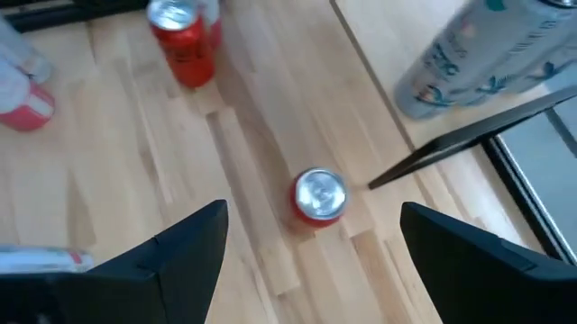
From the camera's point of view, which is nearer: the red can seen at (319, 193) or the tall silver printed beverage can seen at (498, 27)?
tall silver printed beverage can
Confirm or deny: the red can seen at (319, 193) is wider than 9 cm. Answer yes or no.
No.
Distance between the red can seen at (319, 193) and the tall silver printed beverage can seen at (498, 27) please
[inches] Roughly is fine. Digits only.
8
